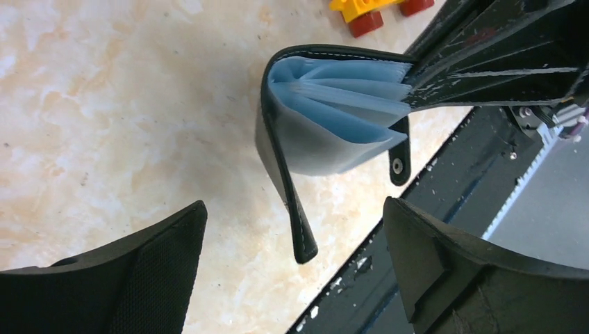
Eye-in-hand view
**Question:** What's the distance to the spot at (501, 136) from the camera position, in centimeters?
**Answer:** 35

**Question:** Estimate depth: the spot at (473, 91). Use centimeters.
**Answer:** 15

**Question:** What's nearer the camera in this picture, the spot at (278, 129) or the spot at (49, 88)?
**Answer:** spot at (278, 129)

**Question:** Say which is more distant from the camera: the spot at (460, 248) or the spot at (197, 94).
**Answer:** spot at (197, 94)

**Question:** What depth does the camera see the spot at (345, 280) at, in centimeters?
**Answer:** 28

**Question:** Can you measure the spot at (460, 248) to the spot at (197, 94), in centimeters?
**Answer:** 20

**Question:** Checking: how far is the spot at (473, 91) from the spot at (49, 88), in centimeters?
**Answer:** 25

